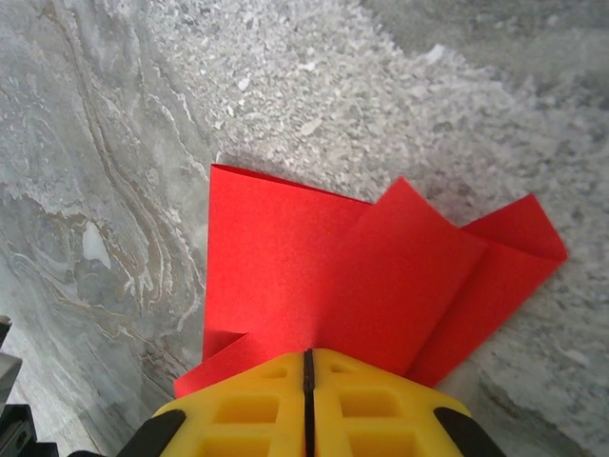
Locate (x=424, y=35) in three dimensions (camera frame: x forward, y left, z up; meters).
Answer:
(0.068, -0.022, 0.035)

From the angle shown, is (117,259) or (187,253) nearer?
(187,253)

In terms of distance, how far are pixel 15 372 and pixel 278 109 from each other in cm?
10.7

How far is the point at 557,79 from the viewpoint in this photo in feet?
0.19

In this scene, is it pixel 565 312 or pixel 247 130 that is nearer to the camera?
pixel 565 312

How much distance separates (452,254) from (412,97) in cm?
3.1

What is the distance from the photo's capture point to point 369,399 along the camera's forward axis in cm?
7.1

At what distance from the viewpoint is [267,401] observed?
71mm

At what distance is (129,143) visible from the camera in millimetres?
125

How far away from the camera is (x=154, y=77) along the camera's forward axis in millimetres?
112

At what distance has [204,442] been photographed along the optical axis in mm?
57

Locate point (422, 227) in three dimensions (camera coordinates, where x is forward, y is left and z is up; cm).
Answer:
(7.4, -2.3, 0.0)

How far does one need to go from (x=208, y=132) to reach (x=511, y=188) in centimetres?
7.7

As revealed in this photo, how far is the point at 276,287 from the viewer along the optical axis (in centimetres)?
9.7

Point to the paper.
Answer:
(315, 267)

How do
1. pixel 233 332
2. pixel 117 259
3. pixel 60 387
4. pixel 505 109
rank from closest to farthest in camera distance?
pixel 505 109, pixel 233 332, pixel 117 259, pixel 60 387

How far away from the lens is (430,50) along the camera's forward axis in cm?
6.7
